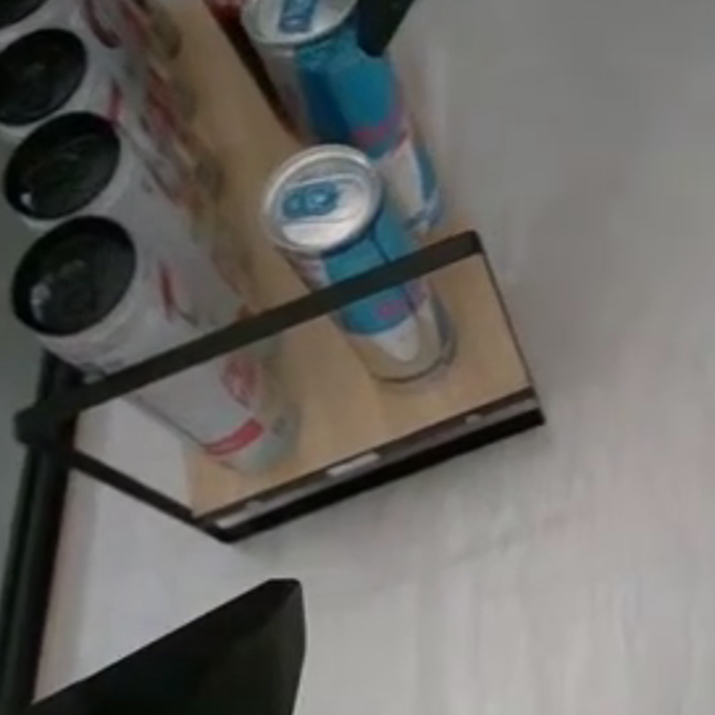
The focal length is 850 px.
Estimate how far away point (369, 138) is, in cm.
37.8
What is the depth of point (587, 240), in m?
0.52
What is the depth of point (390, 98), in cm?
37.4
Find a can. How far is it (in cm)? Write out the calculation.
Position in the image: (340, 90)
Opposite edges: (298, 128), (399, 83)
Size in the image = √((399 − 298)² + (128 − 83)²) = 111 px
True size ≈ 4.9 cm
Depth = focal length × true size / size in the image = 850 × 4.9 / 111 = 37.5 cm
